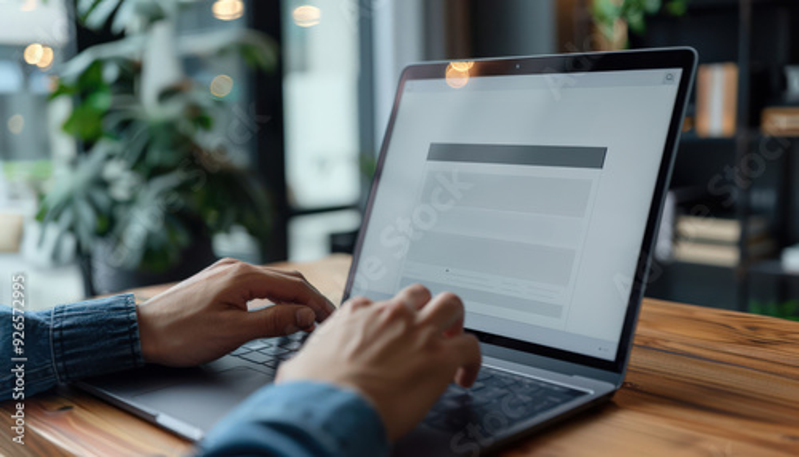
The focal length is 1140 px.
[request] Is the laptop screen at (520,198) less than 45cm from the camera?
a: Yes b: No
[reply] b
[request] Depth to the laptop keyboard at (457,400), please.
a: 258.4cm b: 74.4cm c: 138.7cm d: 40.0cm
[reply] b
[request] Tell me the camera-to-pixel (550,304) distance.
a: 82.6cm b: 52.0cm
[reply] a
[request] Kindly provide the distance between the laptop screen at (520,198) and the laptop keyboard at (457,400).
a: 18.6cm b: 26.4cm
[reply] a
